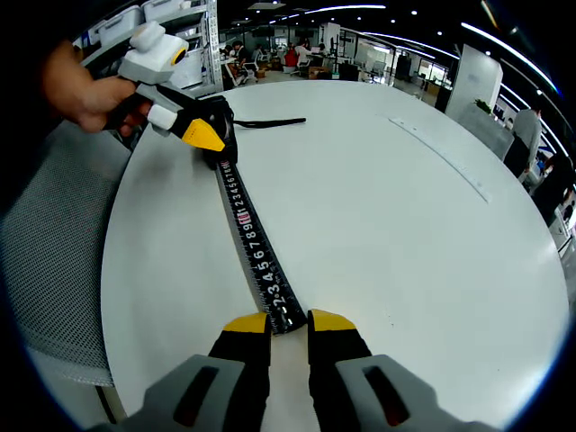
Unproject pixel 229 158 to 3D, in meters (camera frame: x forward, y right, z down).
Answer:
(0.216, -0.075, -0.078)

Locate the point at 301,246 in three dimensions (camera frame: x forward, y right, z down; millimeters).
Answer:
(159, 9, 20)

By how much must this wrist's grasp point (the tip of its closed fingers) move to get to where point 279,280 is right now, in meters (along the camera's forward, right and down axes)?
(0.001, -0.012, -0.022)

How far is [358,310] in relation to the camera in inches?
4.93

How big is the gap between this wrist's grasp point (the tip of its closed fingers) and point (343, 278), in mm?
44

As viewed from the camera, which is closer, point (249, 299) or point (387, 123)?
point (249, 299)

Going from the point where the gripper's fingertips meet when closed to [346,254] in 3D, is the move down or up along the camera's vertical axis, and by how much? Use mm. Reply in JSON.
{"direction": "up", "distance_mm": 35}

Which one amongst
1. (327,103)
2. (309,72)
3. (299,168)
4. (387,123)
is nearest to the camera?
(299,168)

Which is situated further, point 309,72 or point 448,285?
point 309,72

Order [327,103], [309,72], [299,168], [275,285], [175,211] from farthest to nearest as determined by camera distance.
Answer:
[309,72] → [327,103] → [299,168] → [175,211] → [275,285]

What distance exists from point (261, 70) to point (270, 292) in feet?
15.83

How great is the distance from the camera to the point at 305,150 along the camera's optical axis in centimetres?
24.9

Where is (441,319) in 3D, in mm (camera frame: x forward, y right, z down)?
(112, 132, 86)

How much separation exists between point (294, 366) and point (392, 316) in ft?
0.27

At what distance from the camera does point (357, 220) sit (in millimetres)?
176

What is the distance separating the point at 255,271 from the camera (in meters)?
0.13

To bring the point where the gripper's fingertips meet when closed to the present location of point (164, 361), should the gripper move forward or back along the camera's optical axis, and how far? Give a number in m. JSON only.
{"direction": "back", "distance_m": 0.033}

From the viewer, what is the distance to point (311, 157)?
0.24 m

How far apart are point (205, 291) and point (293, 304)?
0.235 ft

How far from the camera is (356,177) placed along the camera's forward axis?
0.22 metres

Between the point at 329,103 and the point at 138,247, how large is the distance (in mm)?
476

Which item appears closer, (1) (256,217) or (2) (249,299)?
(2) (249,299)

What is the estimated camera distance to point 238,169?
0.732 ft

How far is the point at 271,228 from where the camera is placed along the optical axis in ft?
0.56

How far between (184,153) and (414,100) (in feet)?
3.14

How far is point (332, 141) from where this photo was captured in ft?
0.88

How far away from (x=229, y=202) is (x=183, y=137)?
0.09 metres
